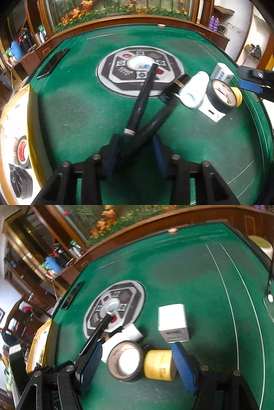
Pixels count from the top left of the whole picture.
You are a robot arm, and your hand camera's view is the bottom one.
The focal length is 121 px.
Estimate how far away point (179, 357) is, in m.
0.09
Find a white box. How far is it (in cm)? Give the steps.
Pixel: (173, 322)
Edges: (157, 326), (186, 321)
Span in the image = √((186 - 157)² + (326 - 321)²) = 29 px
Real span ≈ 3.6 cm
Distance from the camera = focal length × real span / span in the image = 121 × 3.6 / 29 = 15.0 cm
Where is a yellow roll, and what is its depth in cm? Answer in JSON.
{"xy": [159, 364], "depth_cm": 12.3}
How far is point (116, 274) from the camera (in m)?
0.39
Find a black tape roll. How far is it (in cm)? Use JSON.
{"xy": [125, 360], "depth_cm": 15.2}
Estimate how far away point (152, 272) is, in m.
0.30
